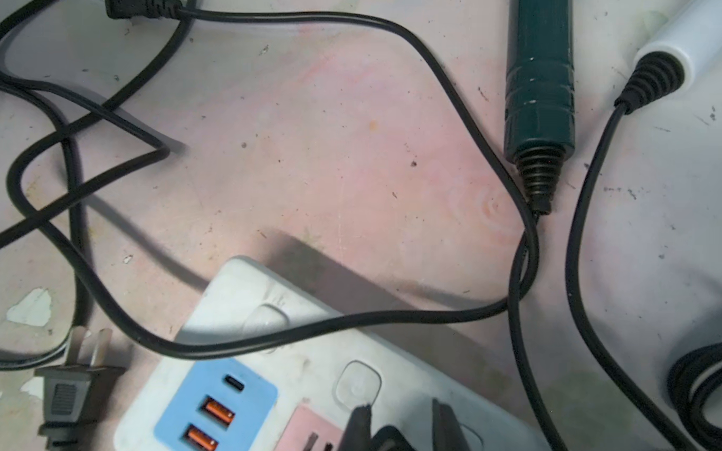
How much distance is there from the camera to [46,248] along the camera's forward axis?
0.197m

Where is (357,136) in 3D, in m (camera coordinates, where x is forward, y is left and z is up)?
(0.202, 0.001, 0.047)

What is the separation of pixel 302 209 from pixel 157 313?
0.083 m

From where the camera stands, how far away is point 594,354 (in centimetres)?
15.5

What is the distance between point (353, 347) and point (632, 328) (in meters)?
0.133

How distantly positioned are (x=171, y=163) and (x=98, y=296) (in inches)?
2.79

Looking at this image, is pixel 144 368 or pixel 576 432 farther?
pixel 144 368

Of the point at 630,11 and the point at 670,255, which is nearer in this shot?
the point at 670,255

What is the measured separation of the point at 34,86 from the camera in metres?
0.222

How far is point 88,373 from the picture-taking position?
0.159 meters

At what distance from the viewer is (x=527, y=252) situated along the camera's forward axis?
0.171 meters

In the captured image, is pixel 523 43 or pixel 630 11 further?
pixel 630 11

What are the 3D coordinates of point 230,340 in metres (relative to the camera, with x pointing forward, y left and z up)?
(0.145, 0.050, -0.042)

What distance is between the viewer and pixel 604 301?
0.539ft

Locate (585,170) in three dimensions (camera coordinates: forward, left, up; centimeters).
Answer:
(18.4, -12.3, 2.8)

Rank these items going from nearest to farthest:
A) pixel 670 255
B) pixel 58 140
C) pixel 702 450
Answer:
1. pixel 702 450
2. pixel 670 255
3. pixel 58 140

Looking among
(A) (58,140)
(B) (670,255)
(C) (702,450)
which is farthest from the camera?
(A) (58,140)

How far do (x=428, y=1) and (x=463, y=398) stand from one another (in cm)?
21.9

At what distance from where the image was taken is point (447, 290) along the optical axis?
172 mm

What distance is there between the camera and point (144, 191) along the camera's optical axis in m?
0.202

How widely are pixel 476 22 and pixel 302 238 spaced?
16.8 cm

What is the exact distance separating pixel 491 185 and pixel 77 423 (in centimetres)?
21.1

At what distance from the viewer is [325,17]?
22.7 centimetres
